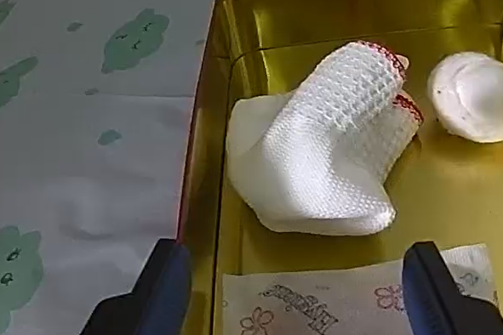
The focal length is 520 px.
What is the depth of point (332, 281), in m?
0.180
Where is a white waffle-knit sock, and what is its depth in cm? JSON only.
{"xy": [311, 155], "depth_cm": 18.8}
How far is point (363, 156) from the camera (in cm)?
20.1
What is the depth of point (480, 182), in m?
0.220
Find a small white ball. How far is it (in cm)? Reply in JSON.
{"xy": [476, 93], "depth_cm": 21.8}
